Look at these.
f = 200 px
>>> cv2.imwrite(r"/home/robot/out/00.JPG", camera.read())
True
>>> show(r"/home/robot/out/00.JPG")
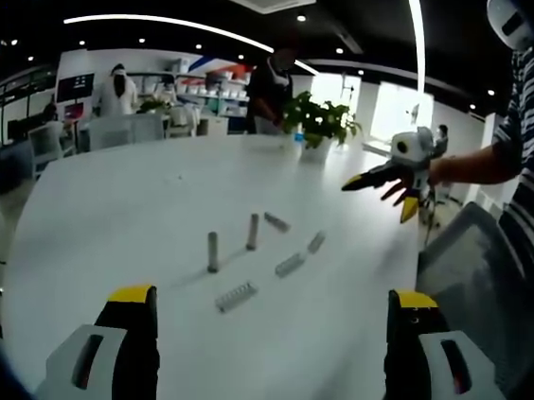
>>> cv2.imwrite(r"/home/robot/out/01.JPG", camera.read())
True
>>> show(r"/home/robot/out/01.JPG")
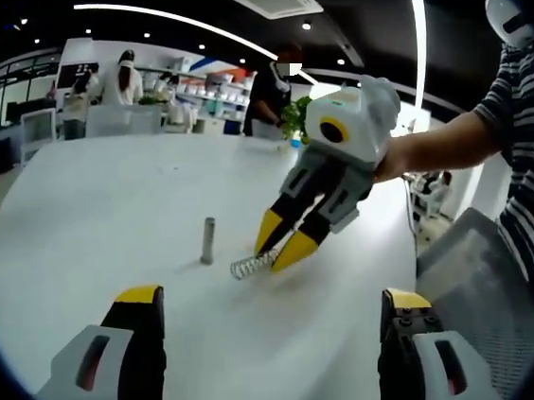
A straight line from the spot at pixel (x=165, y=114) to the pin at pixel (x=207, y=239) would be 278.0 cm long.
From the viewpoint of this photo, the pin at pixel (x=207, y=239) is 21.1 cm away.
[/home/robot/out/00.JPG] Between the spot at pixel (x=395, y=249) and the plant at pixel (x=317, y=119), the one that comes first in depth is the spot at pixel (x=395, y=249).
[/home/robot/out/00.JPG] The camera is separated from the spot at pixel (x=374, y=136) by 413.4 cm.
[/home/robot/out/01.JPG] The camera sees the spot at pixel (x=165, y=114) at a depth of 232.7 cm.
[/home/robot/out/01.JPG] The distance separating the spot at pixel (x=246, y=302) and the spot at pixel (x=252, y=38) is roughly 499.7 cm.
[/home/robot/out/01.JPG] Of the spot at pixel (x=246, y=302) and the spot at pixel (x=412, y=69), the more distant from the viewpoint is the spot at pixel (x=412, y=69).
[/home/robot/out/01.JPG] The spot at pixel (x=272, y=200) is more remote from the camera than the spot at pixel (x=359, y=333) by 28.9 cm.
